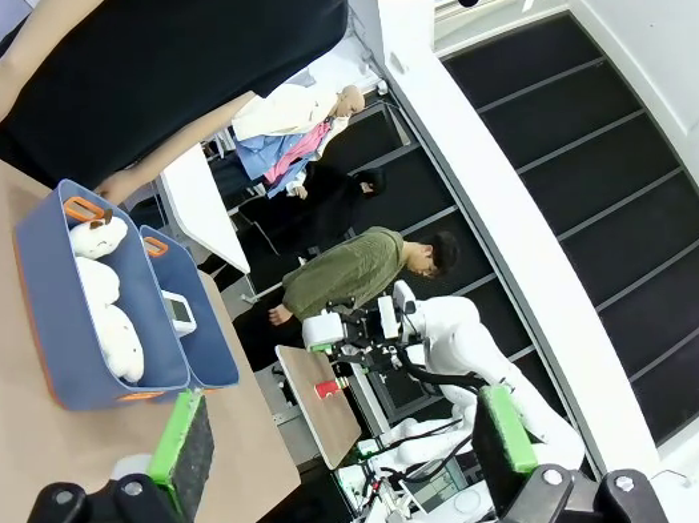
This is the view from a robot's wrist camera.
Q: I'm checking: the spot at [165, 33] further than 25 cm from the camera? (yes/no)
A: yes
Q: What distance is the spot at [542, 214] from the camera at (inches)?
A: 150.4 in
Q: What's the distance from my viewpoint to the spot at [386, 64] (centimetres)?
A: 398.5 cm
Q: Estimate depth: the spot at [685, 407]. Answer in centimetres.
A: 331.2 cm
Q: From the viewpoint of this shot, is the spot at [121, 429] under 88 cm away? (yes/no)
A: yes
